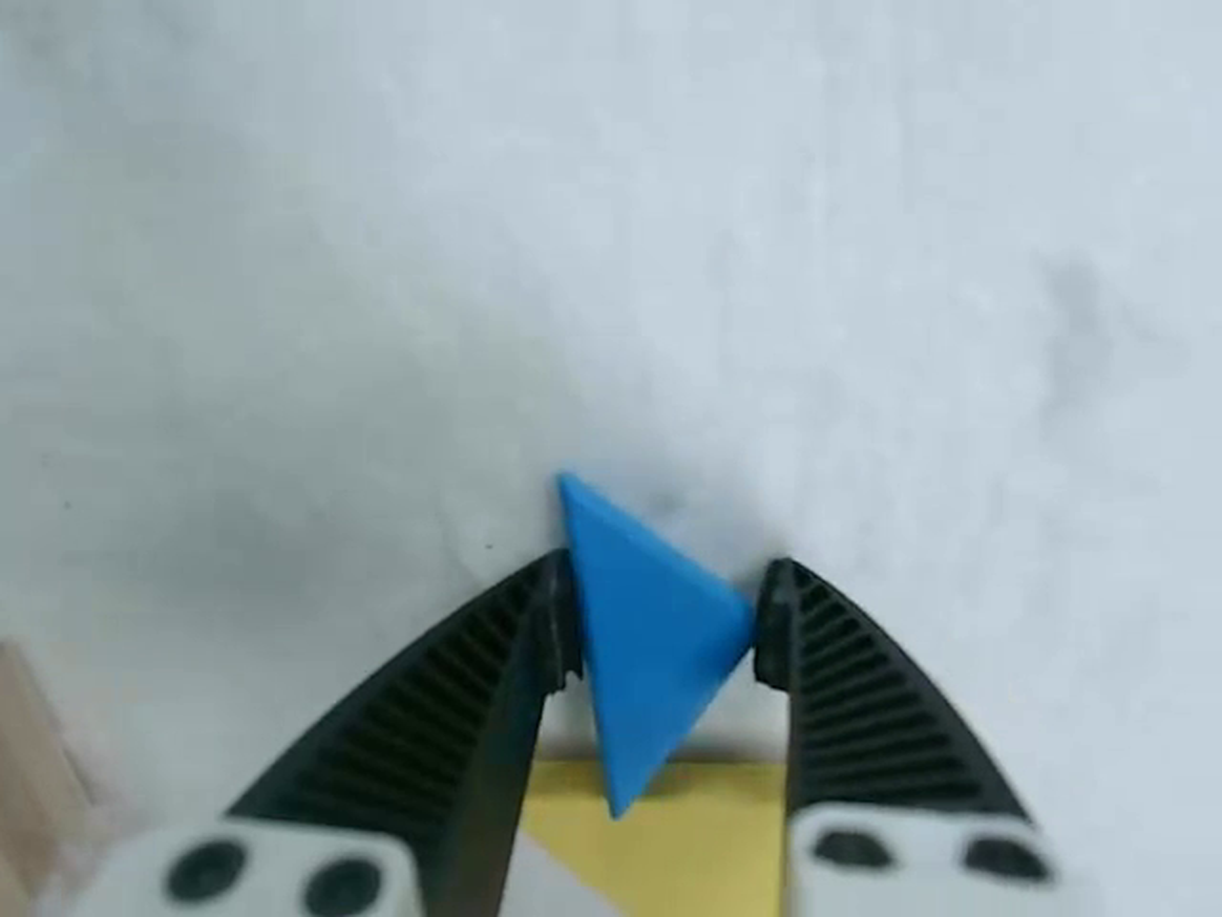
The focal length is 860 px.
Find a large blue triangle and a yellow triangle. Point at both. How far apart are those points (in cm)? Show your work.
Large blue triangle: at (669, 629), depth ≈ 11.8 cm
Yellow triangle: at (694, 849), depth ≈ 13.2 cm
Difference in the image plane ≈ 3.6 cm
Depth difference = 13.2 - 11.8 = 1.4 cm
Distance = √(difference in the image plane² + depth difference²) = √(3.6² + 1.4²) = 3.9 cm
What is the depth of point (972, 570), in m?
0.123
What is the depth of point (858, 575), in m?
0.124
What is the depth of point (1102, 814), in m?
0.136
